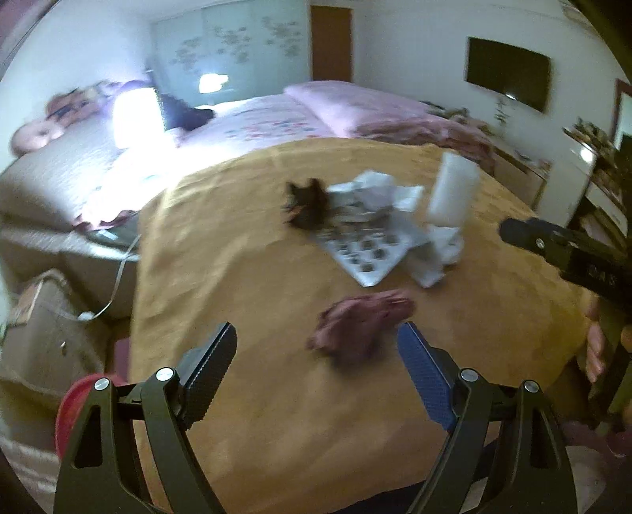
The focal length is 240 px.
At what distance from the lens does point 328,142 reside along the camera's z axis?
0.470 m

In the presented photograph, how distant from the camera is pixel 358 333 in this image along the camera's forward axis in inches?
5.53

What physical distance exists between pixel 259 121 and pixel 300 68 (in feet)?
8.448

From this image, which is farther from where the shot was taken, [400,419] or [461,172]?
[461,172]

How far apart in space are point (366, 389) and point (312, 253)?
0.430 ft

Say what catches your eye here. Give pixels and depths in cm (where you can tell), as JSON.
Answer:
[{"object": "printed sheet", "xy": [363, 253], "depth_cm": 21.1}, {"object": "dark tuft", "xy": [306, 206], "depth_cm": 21.8}, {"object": "crumpled pink wad", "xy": [360, 328], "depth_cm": 14.1}, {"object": "pink basket", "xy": [73, 399]}, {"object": "nightstand", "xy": [44, 328]}]

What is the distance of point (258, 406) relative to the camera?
0.134 m

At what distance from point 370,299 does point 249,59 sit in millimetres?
3756

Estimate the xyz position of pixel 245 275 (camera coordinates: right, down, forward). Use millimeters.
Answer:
(-62, 11, 209)

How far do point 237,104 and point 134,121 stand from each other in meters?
1.457

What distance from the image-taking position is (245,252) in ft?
0.750

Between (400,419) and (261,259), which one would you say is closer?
(400,419)

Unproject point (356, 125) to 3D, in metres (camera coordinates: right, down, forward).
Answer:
(0.139, -0.476, 0.738)

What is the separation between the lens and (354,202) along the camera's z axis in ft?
0.662

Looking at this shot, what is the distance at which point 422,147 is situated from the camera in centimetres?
45.0

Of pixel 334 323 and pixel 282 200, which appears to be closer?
pixel 334 323

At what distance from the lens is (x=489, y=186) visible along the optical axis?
1.157 feet

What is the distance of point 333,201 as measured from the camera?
0.213 metres
